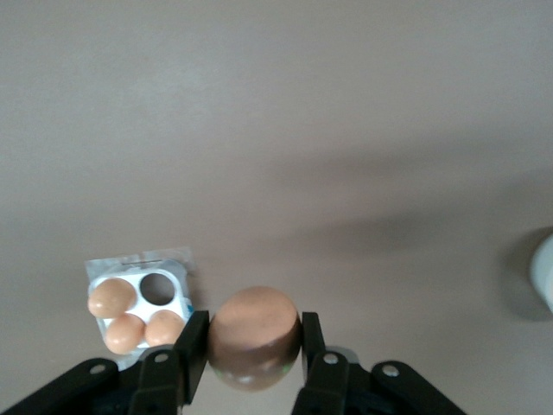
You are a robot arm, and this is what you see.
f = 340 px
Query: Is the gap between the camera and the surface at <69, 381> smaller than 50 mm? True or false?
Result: False
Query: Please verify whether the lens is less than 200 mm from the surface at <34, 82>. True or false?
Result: False
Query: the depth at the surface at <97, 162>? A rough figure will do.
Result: Roughly 365 mm
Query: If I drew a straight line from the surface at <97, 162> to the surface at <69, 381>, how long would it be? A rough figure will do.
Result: Roughly 312 mm
